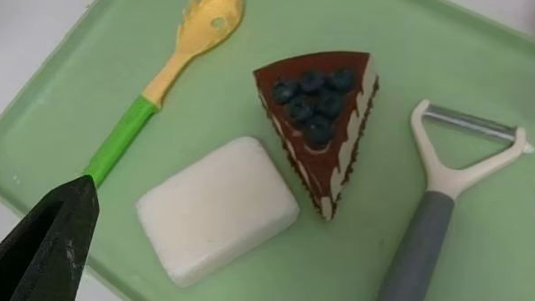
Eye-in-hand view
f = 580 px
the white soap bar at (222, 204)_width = 3.3 inches
